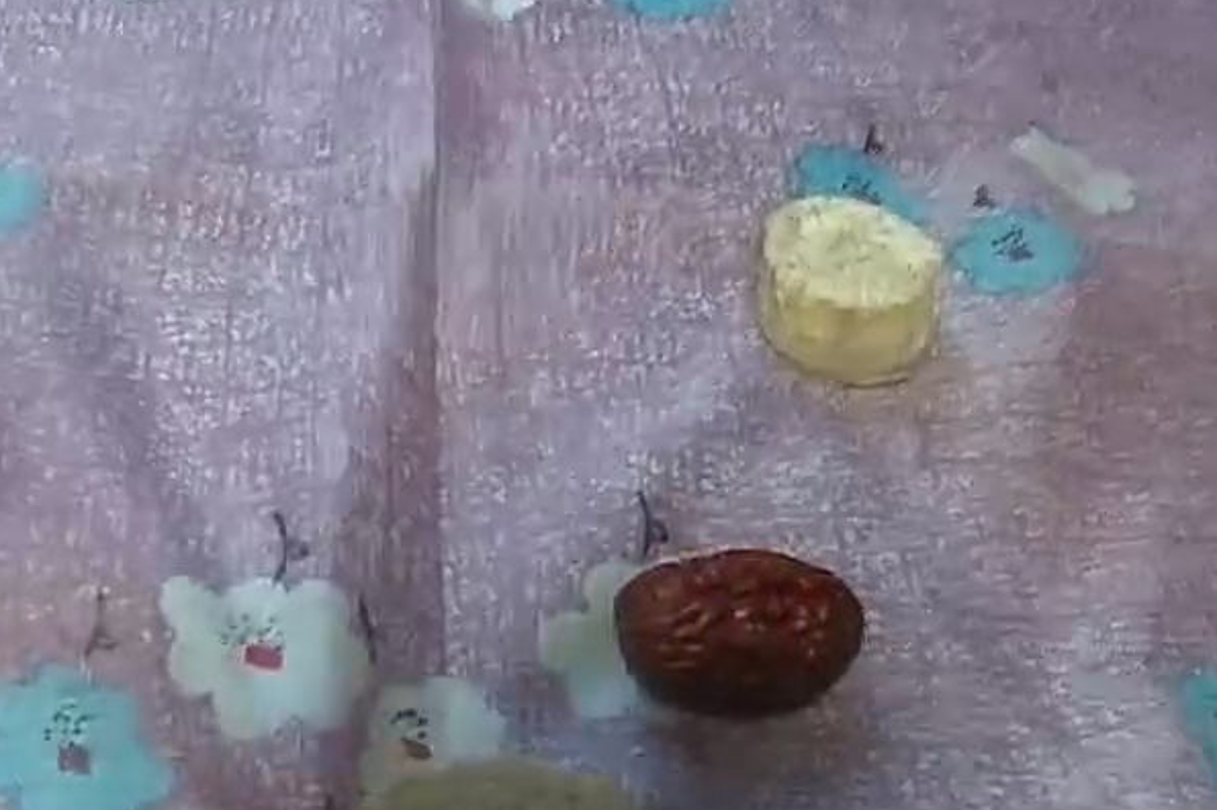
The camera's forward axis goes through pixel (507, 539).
Estimate the camera-relative 3D coordinates of the red date. Units: inches. Axes: x right, y down, z forward.
(1.1, 0.2, 5.5)

Write the position of the pale round slice relative to the camera as x, y, z, in inches, using the axes x right, y down, z forward.
(2.0, -1.6, 6.7)

